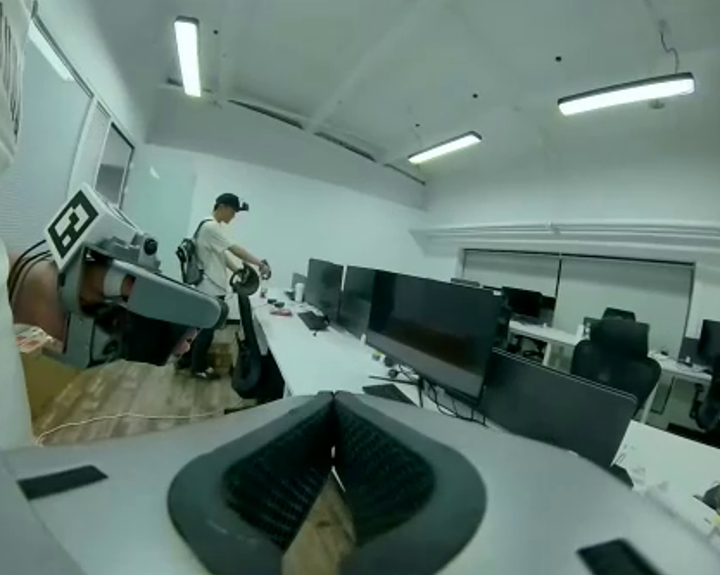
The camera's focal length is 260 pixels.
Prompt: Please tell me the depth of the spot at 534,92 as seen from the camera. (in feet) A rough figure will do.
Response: Roughly 7 ft.

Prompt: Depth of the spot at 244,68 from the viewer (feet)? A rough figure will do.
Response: Roughly 8 ft.

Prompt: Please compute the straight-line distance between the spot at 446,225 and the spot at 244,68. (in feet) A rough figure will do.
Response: Roughly 13 ft.

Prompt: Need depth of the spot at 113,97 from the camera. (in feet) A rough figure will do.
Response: Roughly 5 ft.

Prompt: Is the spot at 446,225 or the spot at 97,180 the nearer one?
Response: The spot at 97,180.

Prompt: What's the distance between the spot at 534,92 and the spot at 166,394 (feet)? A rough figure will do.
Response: Roughly 15 ft.

